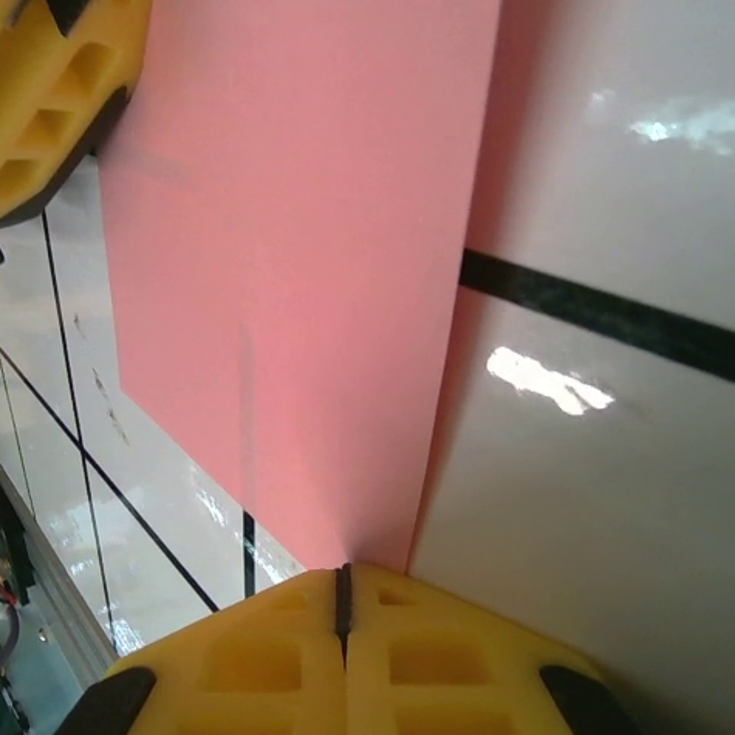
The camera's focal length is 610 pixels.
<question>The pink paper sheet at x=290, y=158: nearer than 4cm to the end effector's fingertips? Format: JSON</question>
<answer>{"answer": false}</answer>
